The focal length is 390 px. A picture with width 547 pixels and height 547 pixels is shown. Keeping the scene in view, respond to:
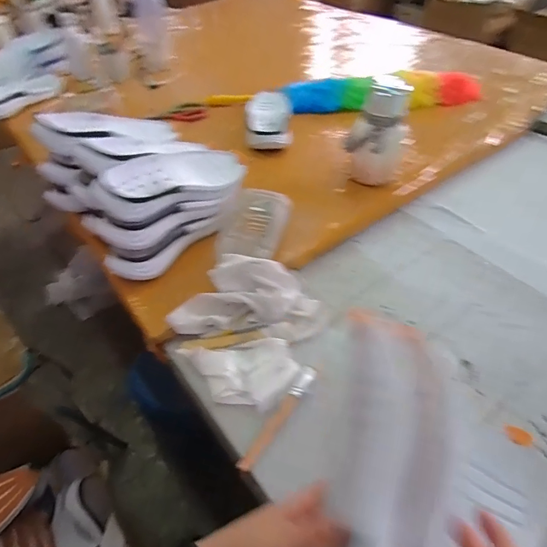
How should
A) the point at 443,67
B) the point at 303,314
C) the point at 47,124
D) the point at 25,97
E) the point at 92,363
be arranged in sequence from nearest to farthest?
the point at 303,314 < the point at 47,124 < the point at 25,97 < the point at 443,67 < the point at 92,363

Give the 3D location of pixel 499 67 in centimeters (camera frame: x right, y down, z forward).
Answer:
(65.6, -60.0, 121.1)

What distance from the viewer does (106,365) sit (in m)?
1.385

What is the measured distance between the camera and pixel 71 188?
25.29 inches

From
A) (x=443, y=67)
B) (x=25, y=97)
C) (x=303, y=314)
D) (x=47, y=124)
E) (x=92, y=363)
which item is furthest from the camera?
(x=92, y=363)

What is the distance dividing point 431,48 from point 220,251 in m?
1.156

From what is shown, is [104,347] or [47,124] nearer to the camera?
[47,124]

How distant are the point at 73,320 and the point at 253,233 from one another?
1157 mm

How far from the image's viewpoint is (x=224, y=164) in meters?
0.702

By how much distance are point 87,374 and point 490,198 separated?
151.6cm

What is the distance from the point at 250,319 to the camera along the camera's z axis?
22.52 inches

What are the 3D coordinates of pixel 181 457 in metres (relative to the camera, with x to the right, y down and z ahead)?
(-0.255, 0.510, 1.057)

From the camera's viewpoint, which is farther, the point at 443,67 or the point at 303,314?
the point at 443,67

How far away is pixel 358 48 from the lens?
1.412m

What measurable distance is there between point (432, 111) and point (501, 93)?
0.252m

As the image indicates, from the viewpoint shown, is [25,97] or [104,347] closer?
[25,97]

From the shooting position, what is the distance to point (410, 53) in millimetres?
1340

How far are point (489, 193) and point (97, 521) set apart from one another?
4.858 ft

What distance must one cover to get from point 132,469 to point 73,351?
1.684 feet

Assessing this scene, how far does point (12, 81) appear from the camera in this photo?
1098mm

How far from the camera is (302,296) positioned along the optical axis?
0.605 m

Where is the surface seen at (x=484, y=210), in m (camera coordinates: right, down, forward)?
(0.723, -0.212, 1.403)

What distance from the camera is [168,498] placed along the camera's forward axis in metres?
1.052
